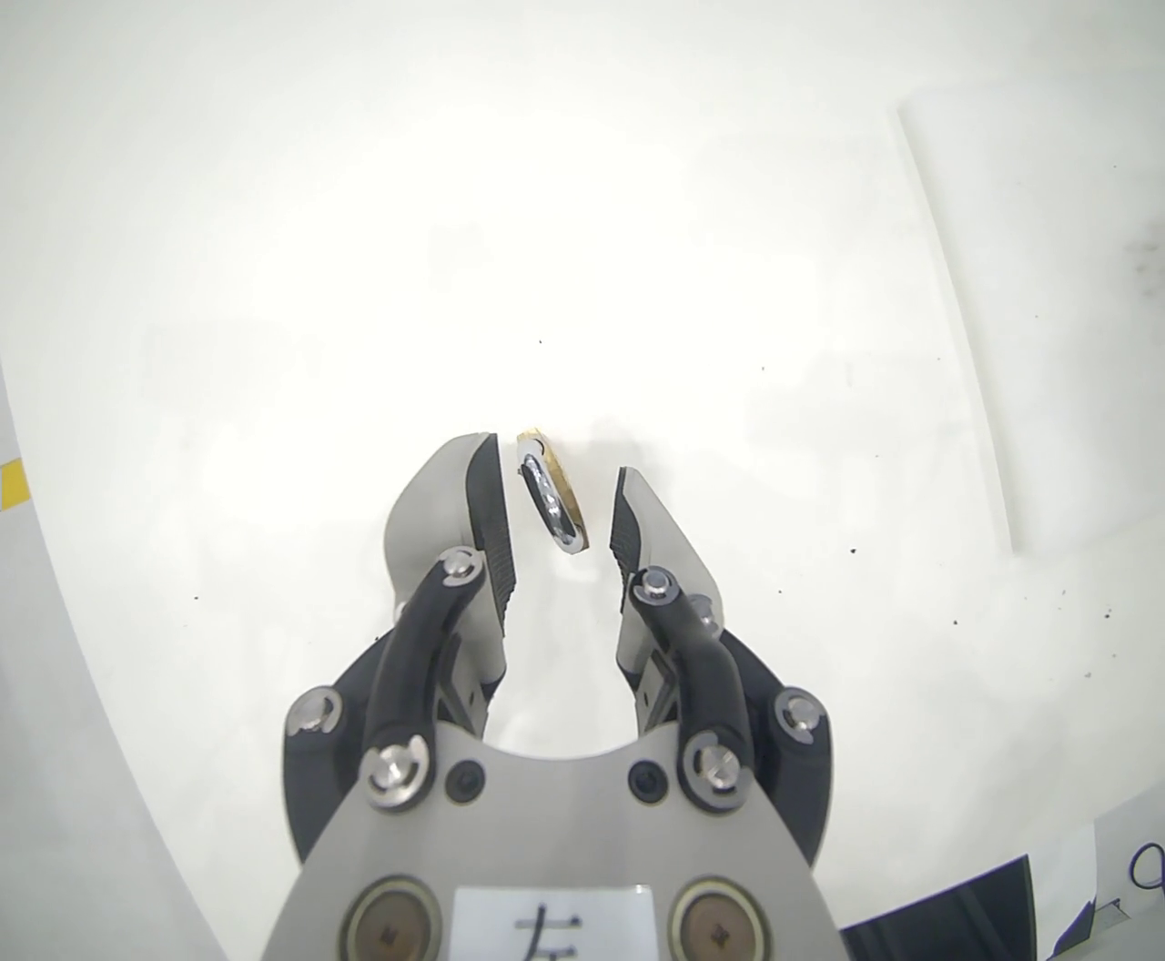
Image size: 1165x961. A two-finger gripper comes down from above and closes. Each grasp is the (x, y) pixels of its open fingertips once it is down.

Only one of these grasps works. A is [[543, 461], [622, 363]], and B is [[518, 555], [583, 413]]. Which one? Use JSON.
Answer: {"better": "B", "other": "finger_hits_object"}

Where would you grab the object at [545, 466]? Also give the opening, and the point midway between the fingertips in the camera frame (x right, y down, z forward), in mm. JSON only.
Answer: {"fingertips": [[514, 506], [596, 470]], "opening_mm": 36, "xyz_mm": [-5, 3, 173]}

